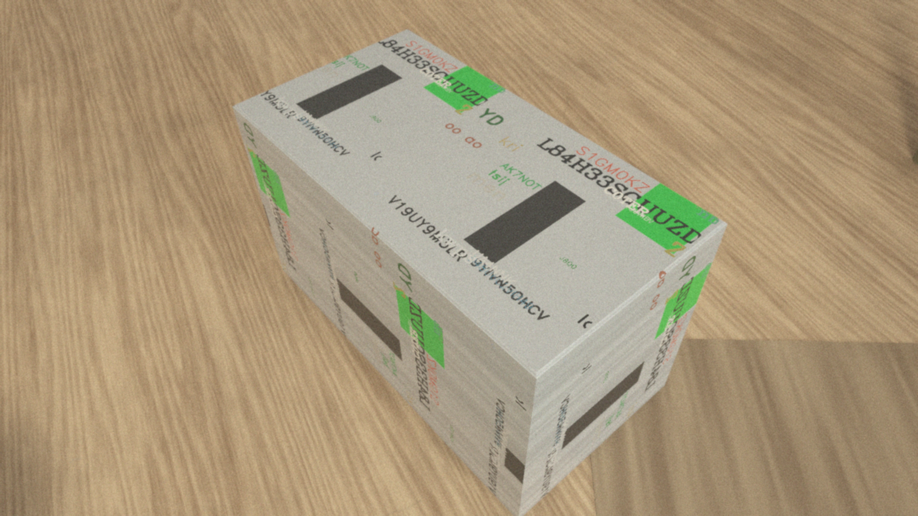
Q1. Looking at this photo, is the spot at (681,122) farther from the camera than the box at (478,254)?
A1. yes

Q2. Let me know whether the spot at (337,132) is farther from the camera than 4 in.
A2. yes

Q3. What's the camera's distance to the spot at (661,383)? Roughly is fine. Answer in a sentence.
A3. The camera sees the spot at (661,383) at a depth of 8 in.

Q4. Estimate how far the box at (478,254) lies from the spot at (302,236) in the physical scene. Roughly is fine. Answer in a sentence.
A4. Taking depth into account, the spot at (302,236) and the box at (478,254) are 3 in apart.

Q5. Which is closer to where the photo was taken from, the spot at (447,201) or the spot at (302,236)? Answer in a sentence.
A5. Of the spot at (447,201) and the spot at (302,236), nearest the camera position is the spot at (447,201).

